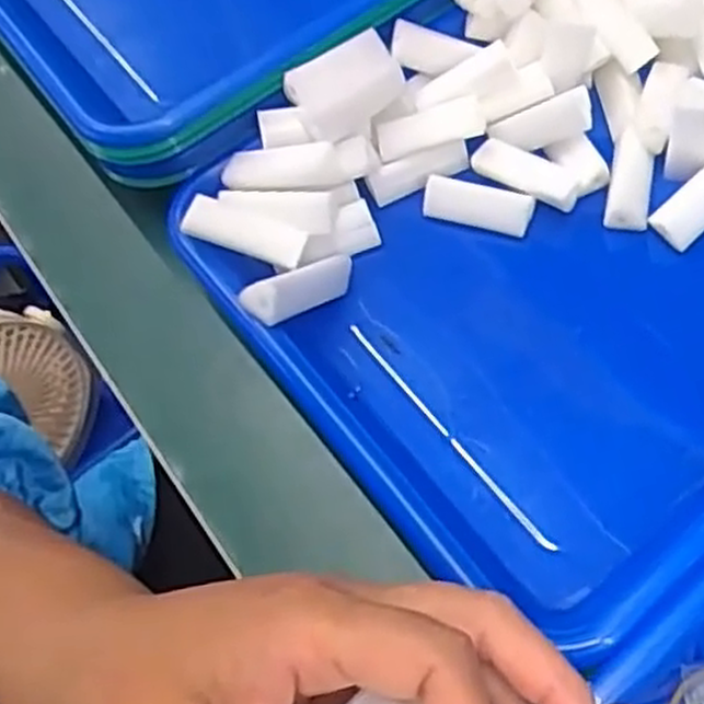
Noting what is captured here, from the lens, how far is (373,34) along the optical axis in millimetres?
365

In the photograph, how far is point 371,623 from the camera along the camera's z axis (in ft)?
0.700

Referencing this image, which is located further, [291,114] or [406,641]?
[291,114]

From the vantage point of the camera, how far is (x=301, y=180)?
0.352 meters

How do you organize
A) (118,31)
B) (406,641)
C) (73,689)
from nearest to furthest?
(406,641) < (73,689) < (118,31)

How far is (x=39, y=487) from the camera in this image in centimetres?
37.9

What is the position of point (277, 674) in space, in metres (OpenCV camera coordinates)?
(-0.016, 0.076, 0.217)

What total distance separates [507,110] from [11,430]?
23.5 centimetres

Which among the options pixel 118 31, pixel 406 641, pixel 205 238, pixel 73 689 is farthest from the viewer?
pixel 118 31

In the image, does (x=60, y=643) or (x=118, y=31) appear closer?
(x=60, y=643)

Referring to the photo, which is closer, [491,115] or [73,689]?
[73,689]

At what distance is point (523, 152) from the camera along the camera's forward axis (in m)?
0.360

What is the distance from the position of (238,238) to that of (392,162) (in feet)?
0.241

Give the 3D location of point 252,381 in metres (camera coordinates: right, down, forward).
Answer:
(-0.091, 0.026, 0.876)

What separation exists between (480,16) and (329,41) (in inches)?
2.71

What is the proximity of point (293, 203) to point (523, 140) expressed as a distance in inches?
4.08

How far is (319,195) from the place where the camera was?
0.349 meters

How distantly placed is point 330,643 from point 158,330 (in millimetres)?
690

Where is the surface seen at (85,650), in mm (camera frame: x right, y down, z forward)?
(-65, 75, 240)

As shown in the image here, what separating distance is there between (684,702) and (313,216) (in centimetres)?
22.1

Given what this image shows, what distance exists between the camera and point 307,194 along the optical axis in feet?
1.146

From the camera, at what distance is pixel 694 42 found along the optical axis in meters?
0.346

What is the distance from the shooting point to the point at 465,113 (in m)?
0.364
